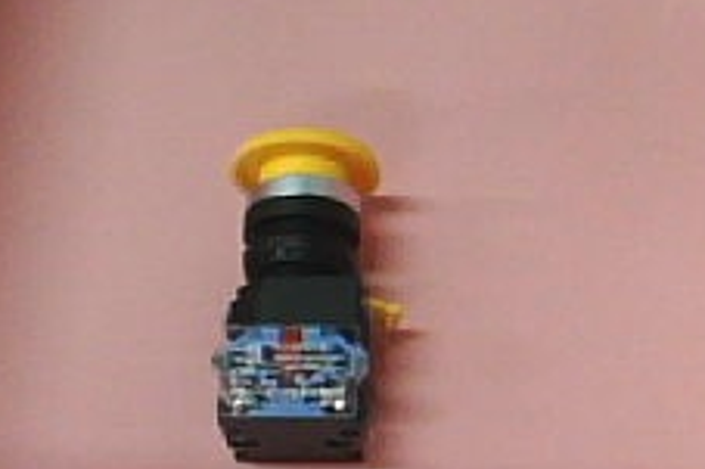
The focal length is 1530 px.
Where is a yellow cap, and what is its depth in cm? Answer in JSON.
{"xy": [293, 150], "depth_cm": 37.5}
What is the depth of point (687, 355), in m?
0.373
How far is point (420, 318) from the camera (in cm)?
38.9
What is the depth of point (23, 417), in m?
0.389
